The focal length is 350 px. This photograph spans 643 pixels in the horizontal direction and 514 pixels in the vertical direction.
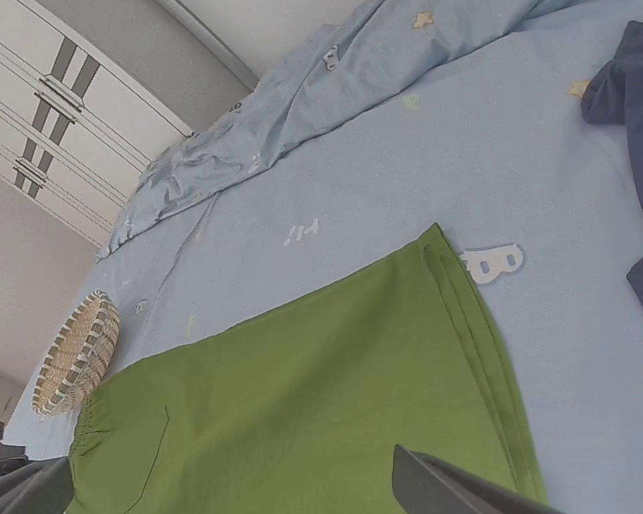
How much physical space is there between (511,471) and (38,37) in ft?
5.724

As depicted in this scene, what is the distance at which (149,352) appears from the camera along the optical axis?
47.5 cm

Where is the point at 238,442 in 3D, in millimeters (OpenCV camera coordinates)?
(-56, 137, 229)

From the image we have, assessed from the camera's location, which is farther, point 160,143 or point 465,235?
point 160,143

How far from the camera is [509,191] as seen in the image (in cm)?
28.1

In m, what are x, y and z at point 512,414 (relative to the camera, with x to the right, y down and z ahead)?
(0.112, 0.083, 0.179)

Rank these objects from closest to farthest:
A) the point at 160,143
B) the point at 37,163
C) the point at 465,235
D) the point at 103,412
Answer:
the point at 465,235 < the point at 103,412 < the point at 160,143 < the point at 37,163

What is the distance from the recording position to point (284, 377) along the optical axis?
0.247 metres

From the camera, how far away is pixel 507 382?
19.4 centimetres

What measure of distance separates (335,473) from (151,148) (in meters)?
1.580

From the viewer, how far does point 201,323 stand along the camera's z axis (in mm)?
440

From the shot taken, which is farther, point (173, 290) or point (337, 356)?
point (173, 290)

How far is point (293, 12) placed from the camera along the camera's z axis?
4.408 ft

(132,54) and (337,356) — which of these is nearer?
(337,356)

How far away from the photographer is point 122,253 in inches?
40.49

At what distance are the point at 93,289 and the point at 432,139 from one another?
1.137 m

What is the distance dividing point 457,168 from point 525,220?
0.320ft

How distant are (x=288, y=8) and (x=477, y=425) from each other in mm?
1633

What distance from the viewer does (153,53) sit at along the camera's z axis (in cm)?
122.8

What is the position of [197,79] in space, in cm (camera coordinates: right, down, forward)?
(-50.6, -80.2, 139.2)

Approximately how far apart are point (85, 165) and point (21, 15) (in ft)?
2.820

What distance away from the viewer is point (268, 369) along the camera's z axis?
0.283 metres

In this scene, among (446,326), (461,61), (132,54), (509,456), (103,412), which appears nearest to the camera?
(509,456)
